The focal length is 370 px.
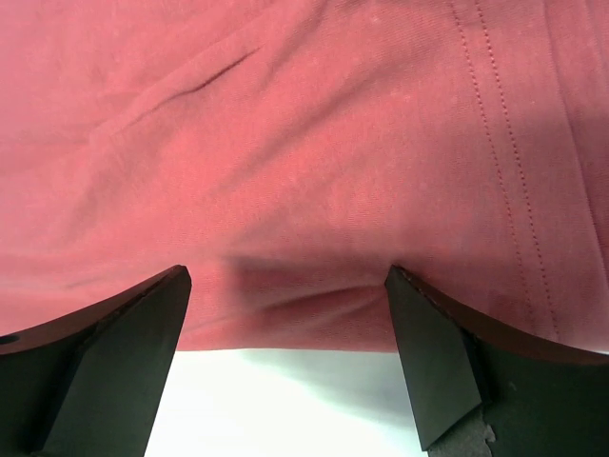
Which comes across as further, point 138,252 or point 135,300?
point 138,252

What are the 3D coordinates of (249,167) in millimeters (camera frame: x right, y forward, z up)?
(-23, 157, 28)

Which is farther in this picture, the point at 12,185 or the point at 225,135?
the point at 12,185

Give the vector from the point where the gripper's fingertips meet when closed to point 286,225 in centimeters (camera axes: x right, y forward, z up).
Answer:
(-0.1, 0.8, 2.0)

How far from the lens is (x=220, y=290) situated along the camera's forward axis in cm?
18.3

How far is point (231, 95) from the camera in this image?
0.152 meters

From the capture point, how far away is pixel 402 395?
0.540 feet

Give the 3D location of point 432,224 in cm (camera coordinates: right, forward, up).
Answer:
(4.7, 13.6, 0.4)

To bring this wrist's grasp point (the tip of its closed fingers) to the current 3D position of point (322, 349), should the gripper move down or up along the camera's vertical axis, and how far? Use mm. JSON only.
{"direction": "down", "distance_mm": 37}

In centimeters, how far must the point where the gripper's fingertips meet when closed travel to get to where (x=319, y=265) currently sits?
1.5

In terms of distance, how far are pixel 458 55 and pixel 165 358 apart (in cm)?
13.7

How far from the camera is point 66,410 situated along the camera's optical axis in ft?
0.238

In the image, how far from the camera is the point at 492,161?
122mm

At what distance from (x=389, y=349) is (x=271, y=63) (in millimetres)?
124

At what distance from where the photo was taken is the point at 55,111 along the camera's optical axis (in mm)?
192

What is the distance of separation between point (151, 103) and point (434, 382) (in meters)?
0.158

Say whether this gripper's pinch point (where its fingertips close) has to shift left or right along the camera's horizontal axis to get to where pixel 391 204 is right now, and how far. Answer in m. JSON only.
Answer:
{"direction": "right", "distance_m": 0.039}

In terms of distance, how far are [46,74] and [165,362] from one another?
0.533 ft

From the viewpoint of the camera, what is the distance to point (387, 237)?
142mm

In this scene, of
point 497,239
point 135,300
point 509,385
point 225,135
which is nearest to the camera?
point 509,385

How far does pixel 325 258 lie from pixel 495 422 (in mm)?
93

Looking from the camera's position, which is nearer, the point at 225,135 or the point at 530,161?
the point at 530,161

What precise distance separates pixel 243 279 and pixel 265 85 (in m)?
0.087

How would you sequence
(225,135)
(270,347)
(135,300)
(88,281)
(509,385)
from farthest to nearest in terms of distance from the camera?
(88,281) > (270,347) > (225,135) > (135,300) > (509,385)

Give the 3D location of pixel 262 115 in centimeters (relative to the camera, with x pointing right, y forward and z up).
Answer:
(-1.7, 14.7, 4.7)

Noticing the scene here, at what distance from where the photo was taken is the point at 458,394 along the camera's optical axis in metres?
0.085

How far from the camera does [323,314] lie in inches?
6.50
